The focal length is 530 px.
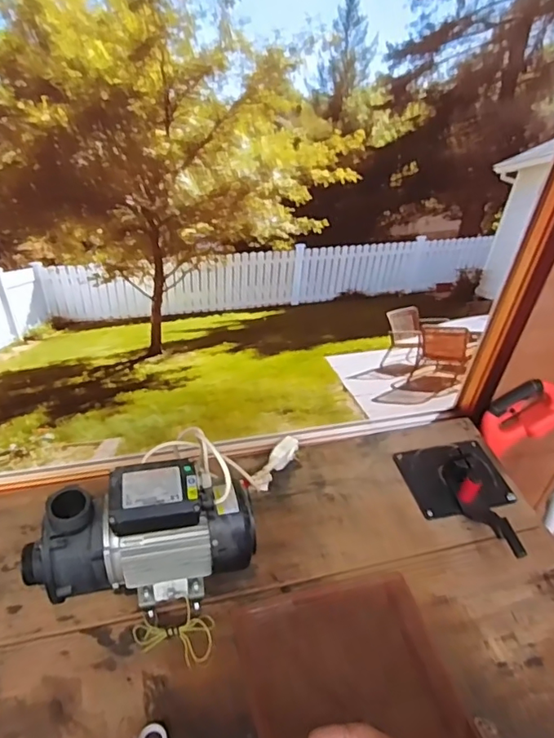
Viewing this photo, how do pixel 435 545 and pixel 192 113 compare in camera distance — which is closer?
pixel 192 113

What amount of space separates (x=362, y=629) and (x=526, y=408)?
62.6 cm

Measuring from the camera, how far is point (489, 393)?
46.09 inches

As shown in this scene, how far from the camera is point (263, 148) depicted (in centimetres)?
69.6

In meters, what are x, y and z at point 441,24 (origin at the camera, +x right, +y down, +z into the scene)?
(0.204, -0.429, 0.651)

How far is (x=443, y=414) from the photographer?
1.17 m

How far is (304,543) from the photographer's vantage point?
0.95 m

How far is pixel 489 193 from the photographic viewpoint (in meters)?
0.83

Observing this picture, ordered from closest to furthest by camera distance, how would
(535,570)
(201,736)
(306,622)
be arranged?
1. (201,736)
2. (306,622)
3. (535,570)

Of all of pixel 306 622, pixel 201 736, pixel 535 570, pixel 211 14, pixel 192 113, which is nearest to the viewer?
pixel 211 14

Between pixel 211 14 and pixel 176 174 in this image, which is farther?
pixel 176 174

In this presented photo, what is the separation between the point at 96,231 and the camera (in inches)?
27.84

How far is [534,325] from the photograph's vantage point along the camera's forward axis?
109.8cm

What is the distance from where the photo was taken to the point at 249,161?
2.303ft

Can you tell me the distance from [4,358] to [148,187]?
1.166 feet

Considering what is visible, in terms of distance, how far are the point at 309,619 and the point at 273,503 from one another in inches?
8.69

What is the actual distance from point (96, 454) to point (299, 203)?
598mm

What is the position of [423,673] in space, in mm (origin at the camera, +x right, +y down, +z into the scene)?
(215, 449, 793)

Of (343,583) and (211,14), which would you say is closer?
(211,14)

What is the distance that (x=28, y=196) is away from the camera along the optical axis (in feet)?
2.15

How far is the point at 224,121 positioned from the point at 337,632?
76.5 centimetres

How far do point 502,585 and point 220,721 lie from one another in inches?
20.09

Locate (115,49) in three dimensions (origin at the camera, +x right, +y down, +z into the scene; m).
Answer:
(-0.182, -0.360, 0.576)
